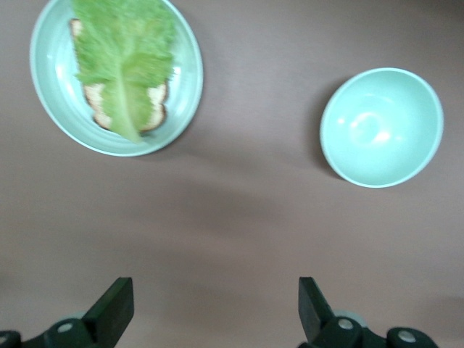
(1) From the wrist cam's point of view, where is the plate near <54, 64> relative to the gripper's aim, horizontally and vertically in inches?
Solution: 8.2 inches to the left and 7.2 inches up should do it.
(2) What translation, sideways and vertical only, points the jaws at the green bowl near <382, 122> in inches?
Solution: 7.8 inches to the right and 4.5 inches up in the gripper's own frame.
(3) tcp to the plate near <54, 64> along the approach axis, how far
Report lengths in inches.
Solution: 7.5 inches ahead.
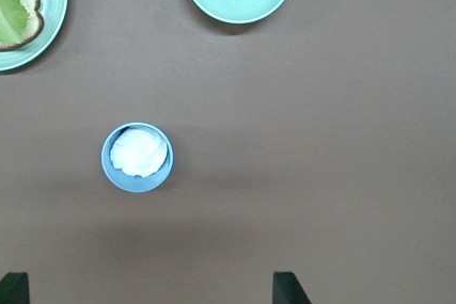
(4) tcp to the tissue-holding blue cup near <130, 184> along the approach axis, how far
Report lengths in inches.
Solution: 14.5 inches ahead.
